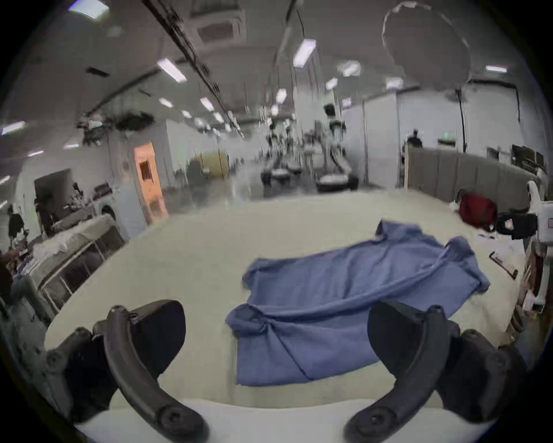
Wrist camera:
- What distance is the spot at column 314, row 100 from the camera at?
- 477.0 cm
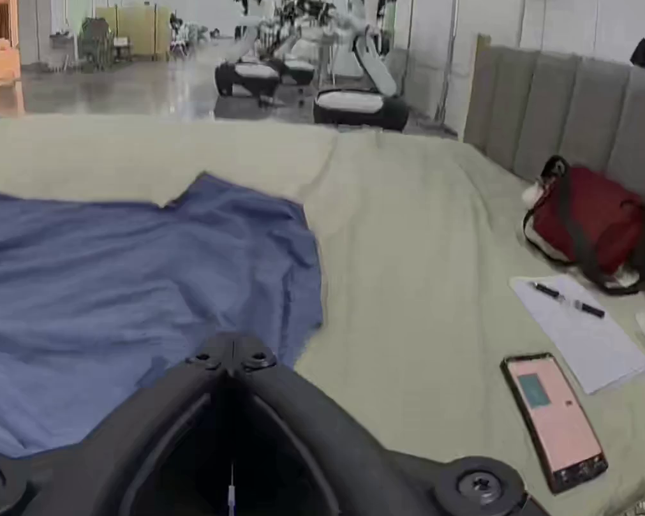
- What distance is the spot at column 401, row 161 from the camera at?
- 91.5 cm
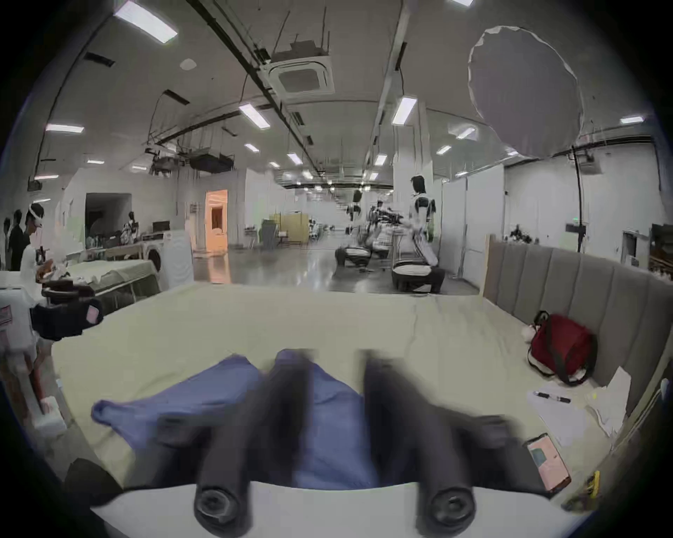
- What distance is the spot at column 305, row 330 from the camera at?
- 69.3 cm
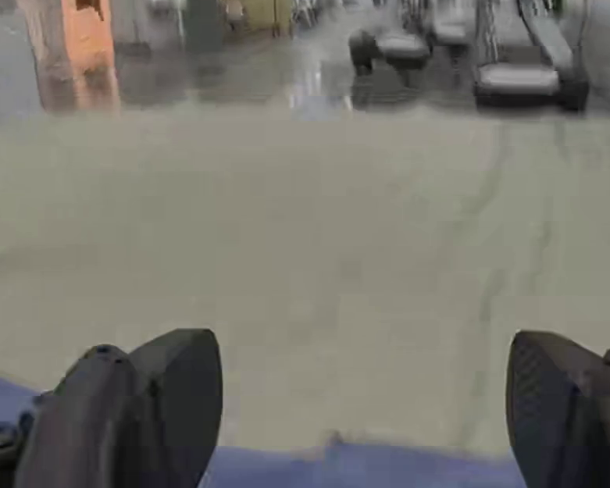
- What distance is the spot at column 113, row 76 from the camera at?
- 494.0 cm
